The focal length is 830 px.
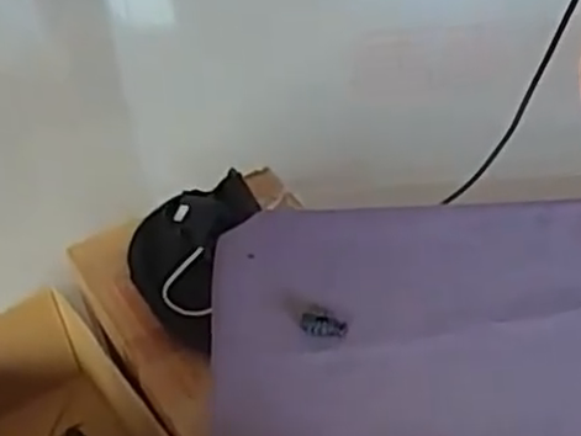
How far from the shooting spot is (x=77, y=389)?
1.139 metres

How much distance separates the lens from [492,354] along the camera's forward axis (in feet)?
1.670

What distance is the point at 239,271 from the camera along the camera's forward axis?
56.5cm

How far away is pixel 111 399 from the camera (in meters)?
1.092

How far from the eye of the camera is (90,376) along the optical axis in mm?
1115

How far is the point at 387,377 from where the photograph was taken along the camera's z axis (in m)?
0.500

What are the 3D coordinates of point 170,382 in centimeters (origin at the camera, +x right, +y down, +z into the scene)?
(-12.9, 18.0, 88.5)

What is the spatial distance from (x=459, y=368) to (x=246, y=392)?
0.436 feet

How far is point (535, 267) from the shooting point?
55.2 centimetres

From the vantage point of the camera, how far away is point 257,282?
21.88 inches

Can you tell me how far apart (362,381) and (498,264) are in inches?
5.26

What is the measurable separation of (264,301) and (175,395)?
1.259 feet

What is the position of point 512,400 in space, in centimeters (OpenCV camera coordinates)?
(13.3, 11.0, 47.9)

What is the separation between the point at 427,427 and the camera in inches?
18.53

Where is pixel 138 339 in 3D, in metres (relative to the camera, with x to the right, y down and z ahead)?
(-0.170, 0.139, 0.930)
